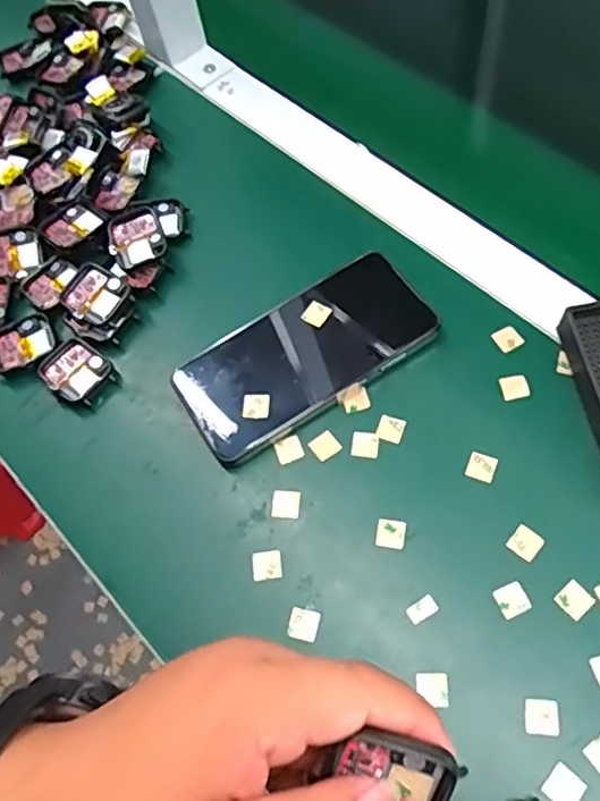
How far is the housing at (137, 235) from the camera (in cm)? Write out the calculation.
Edge pixels: (108, 252), (163, 229)
Actual span across the view ≈ 4.1 cm
Span in the image = √((163 − 108)² + (252 − 229)²) = 60 px
Focal length ≈ 660 px
Depth = focal length × actual span / span in the image = 660 × 4.1 / 60 = 45.1 cm
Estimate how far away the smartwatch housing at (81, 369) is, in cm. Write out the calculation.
Edge pixels: (48, 355), (95, 402)
Actual span across the view ≈ 4.4 cm
Span in the image = √((95 − 48)² + (402 − 355)²) = 66 px
Depth = focal length × actual span / span in the image = 660 × 4.4 / 66 = 44.0 cm
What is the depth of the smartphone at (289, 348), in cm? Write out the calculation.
Edge pixels: (195, 428), (413, 289)
Actual span across the view ≈ 16.4 cm
Span in the image = √((413 − 195)² + (428 − 289)²) = 259 px
Depth = focal length × actual span / span in the image = 660 × 16.4 / 259 = 41.8 cm
